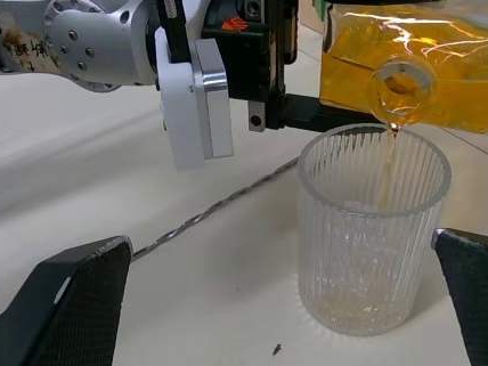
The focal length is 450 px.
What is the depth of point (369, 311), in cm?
22.5
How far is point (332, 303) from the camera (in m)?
0.232
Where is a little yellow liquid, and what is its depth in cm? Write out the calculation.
Pixel: (474, 62)
Endpoints: (420, 120), (431, 10)
Span in pixels = √((431 - 420)² + (120 - 10)²) = 111 px
Actual span ≈ 4.7 cm
Distance = focal length × actual span / span in pixels = 450 × 4.7 / 111 = 19.1 cm
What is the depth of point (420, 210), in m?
0.178
